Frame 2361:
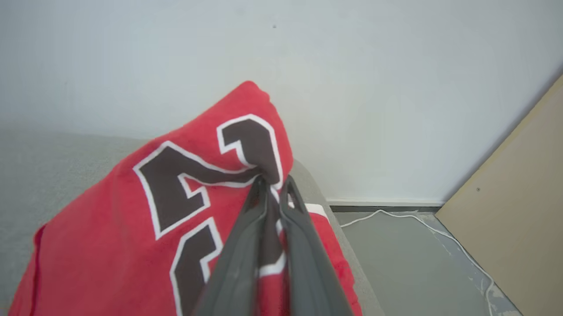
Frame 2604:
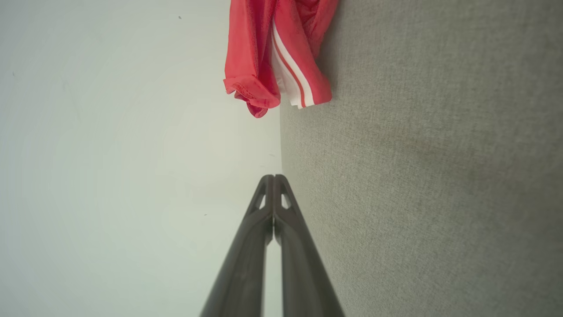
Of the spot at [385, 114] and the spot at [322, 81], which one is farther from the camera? the spot at [322, 81]
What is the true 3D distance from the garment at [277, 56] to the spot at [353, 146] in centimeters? 9.2 cm
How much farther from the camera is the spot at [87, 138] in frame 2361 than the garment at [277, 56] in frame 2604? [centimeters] 9.2 cm
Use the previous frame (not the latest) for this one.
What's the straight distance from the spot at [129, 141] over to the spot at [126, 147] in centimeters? 1.1 cm
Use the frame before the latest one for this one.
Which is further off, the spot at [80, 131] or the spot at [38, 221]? the spot at [80, 131]
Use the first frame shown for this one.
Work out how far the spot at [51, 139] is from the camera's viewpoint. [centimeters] 23.0 cm
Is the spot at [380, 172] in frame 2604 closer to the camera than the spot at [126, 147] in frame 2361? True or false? true
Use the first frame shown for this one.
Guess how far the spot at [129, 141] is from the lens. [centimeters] 26.7 cm
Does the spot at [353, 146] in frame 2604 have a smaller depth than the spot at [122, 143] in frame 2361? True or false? true
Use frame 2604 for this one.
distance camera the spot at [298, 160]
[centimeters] 31.8 cm
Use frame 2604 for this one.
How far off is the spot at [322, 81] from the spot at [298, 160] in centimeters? 16.5 cm
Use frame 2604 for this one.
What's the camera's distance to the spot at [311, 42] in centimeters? 15.2 cm
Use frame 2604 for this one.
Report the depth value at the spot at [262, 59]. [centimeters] 15.2 cm
